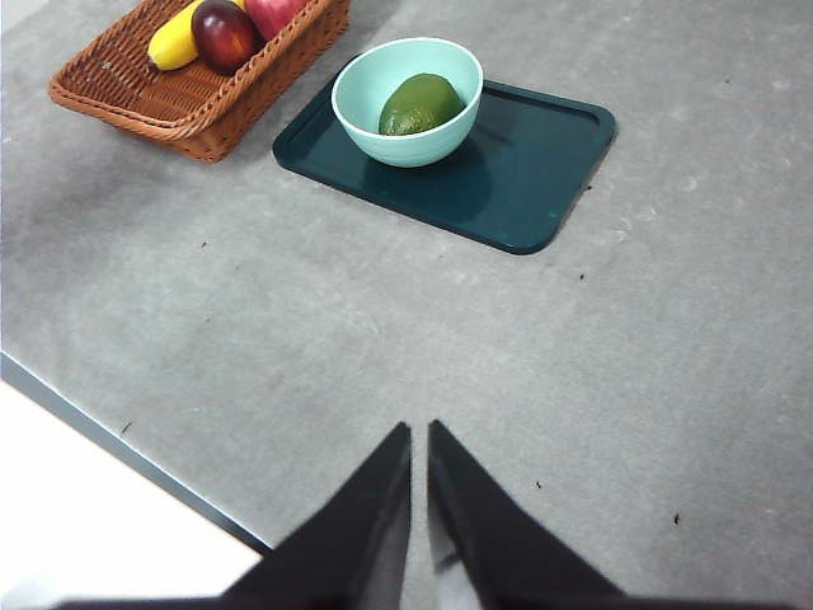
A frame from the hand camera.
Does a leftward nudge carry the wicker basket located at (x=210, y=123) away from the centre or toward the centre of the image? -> away from the centre
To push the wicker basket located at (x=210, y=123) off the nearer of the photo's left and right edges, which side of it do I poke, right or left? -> right
